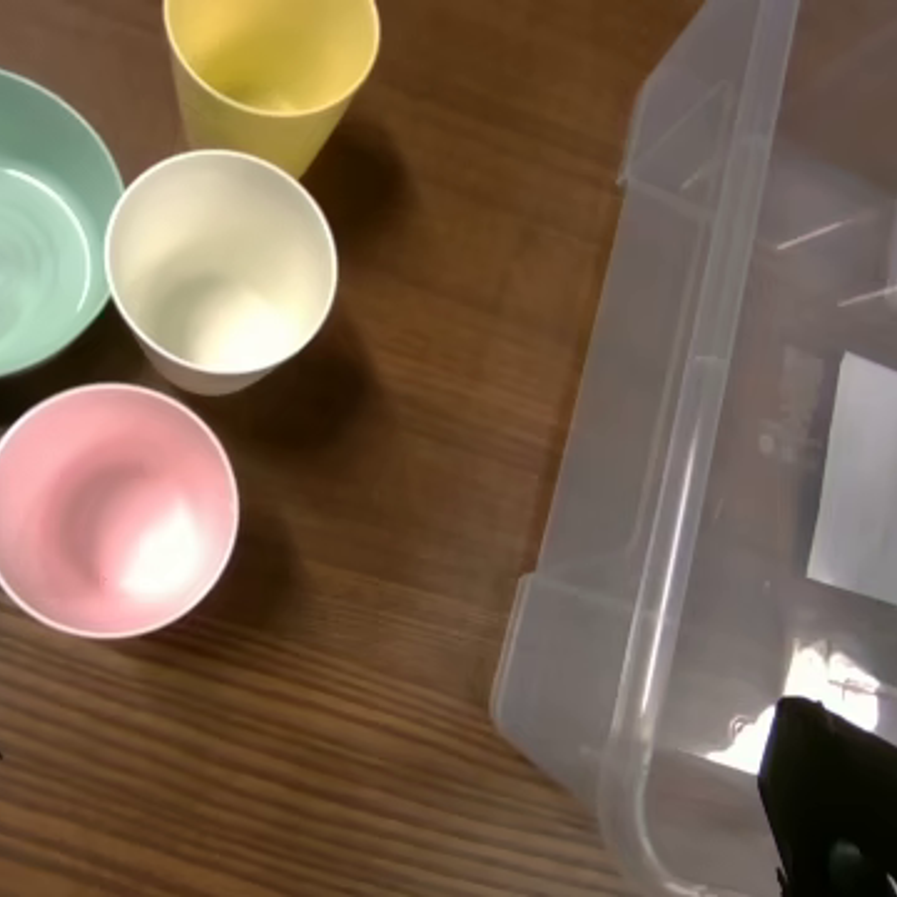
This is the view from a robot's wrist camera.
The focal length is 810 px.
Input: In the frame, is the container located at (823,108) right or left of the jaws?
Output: right
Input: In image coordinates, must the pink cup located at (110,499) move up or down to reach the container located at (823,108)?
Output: up
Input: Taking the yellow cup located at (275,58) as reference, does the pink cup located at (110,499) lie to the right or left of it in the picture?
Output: left
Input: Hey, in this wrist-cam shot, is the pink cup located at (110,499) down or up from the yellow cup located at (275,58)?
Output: down
